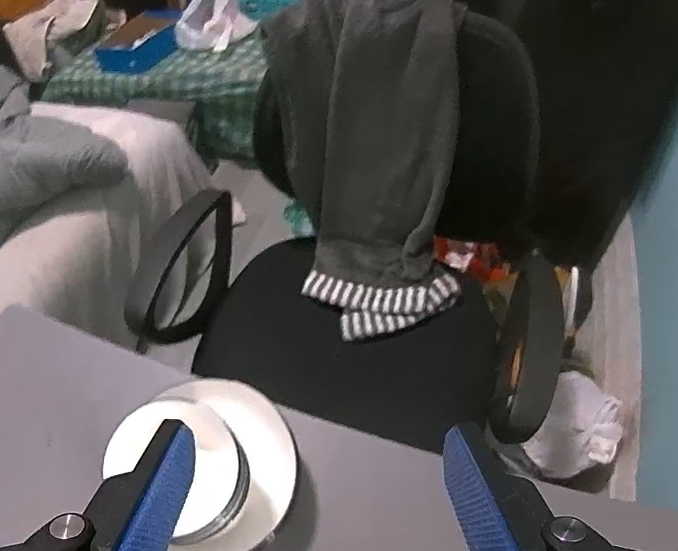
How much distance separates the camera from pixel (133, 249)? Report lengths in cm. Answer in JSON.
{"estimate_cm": 113.5}
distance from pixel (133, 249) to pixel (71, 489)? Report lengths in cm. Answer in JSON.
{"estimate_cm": 80.8}
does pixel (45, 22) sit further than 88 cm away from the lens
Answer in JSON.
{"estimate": true}
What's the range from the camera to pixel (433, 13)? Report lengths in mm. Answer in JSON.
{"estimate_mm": 585}
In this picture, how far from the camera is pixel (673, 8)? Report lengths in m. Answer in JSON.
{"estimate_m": 0.604}
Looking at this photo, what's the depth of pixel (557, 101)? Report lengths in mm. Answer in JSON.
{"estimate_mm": 849}
